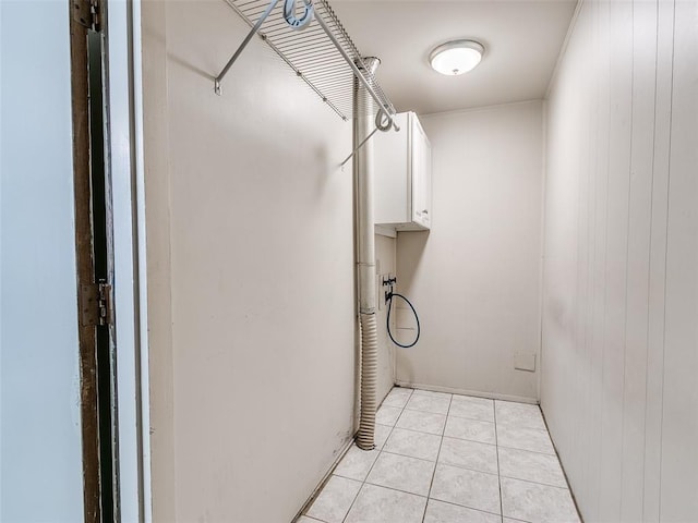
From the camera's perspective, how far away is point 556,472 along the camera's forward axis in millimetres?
1905

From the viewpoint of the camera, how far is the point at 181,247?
0.98m

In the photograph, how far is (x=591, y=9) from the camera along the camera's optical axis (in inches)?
58.3

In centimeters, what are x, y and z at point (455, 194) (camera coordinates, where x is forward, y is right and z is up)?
(300, 91, 57)

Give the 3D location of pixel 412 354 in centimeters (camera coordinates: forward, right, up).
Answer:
(316, 57, -84)

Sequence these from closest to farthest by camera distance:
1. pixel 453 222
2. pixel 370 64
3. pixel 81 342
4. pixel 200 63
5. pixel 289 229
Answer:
pixel 81 342 < pixel 200 63 < pixel 289 229 < pixel 370 64 < pixel 453 222

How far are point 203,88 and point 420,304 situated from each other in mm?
2493

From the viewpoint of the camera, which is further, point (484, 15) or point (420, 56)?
point (420, 56)

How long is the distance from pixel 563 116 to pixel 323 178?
1492 millimetres

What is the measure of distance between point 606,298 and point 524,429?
4.93 feet

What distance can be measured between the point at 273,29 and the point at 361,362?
1.82 metres

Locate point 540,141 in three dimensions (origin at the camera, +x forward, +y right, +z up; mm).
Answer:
(2752, 1498, 943)

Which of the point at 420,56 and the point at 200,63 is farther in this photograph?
the point at 420,56

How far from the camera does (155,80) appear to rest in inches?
31.9

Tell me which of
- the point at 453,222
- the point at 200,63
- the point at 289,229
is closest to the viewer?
the point at 200,63

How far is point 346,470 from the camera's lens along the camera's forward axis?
6.38 feet

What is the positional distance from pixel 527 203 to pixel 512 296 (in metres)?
0.76

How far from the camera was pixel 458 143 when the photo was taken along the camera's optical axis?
9.74 ft

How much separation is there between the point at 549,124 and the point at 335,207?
71.3 inches

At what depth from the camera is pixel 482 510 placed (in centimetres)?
163

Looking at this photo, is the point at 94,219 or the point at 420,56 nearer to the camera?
the point at 94,219

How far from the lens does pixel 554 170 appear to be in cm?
236

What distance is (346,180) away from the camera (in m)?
2.13
